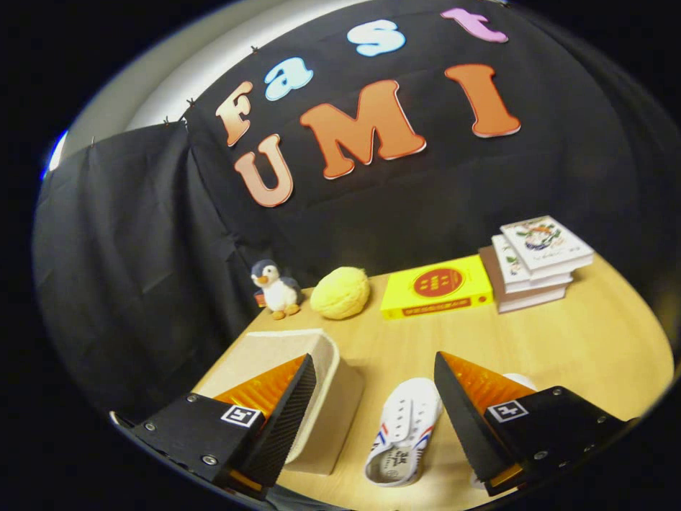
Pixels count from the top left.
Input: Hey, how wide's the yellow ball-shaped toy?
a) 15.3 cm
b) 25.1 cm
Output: a
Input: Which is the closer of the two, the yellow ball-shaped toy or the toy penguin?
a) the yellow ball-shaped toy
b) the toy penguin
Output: a
